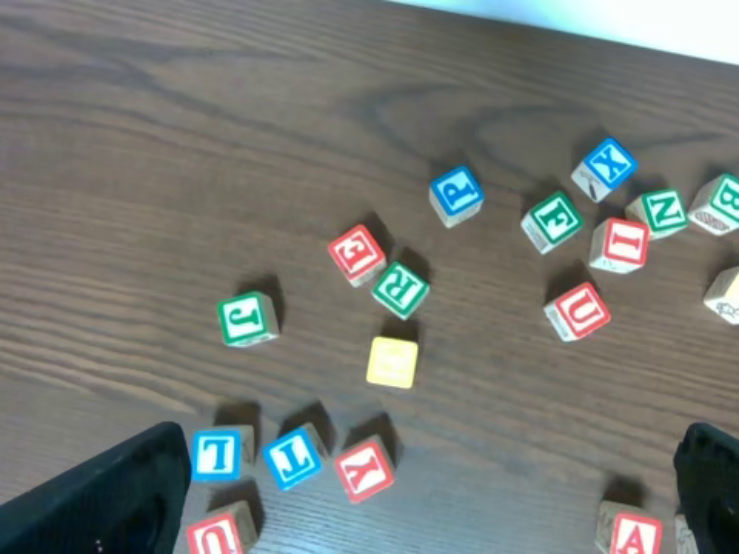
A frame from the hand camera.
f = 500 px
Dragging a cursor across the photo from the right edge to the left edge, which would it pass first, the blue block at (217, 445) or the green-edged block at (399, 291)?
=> the green-edged block
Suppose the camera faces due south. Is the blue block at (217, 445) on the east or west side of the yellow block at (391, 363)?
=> east
